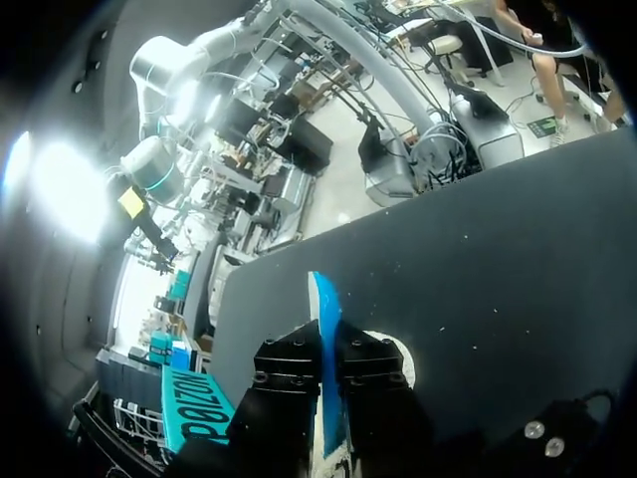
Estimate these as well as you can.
What's the depth to the spot at pixel [448, 354]? (in centimeters)
12.6 centimetres

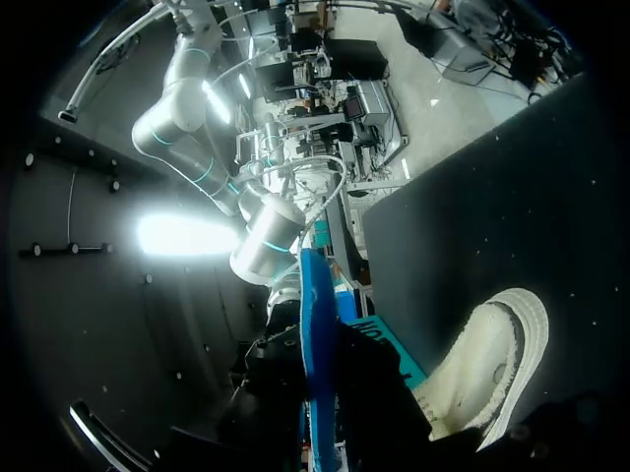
What's the depth to the spot at pixel [180, 177]? (in centimeters)
236.3 centimetres

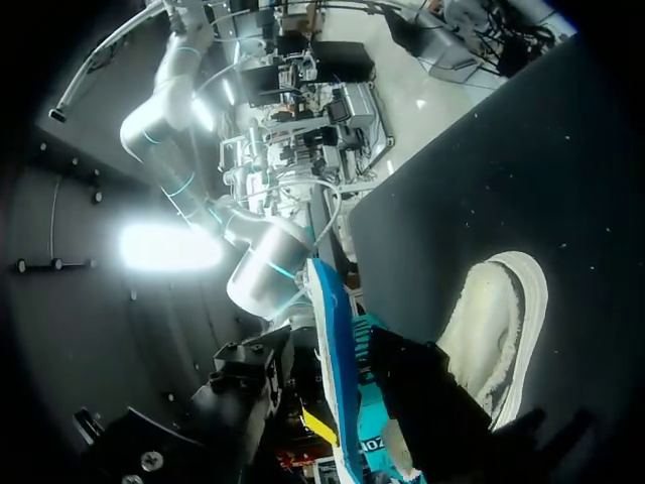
What's the depth to the spot at pixel [484, 178]? (in centimeters)
15.9 centimetres

